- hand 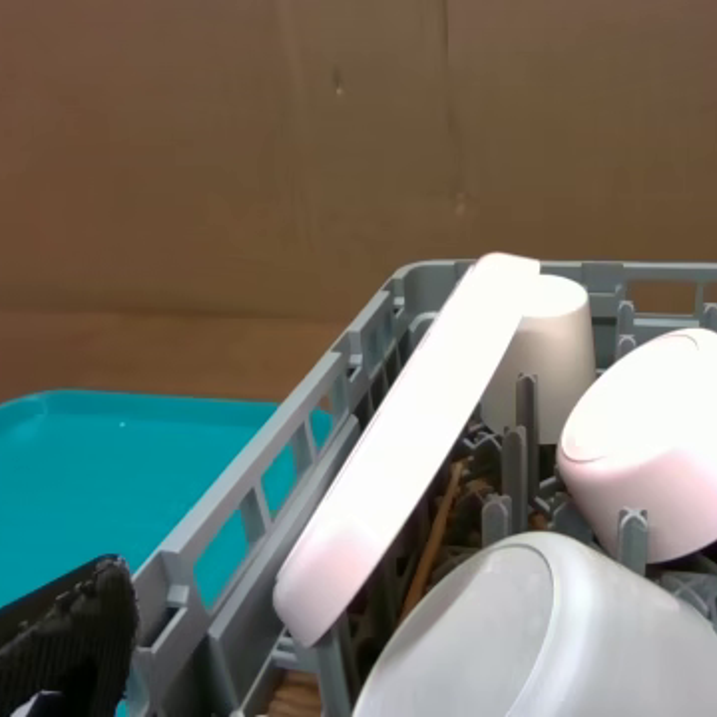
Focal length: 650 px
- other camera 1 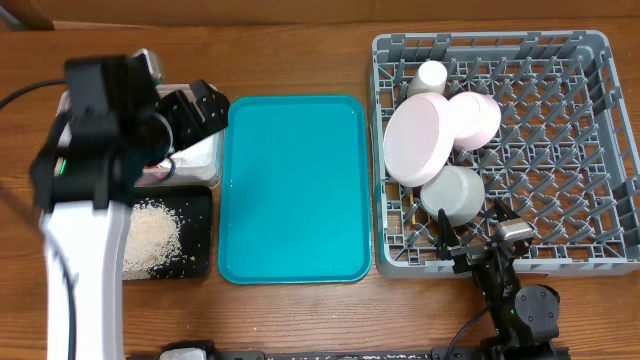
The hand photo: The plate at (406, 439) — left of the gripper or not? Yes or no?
Yes.

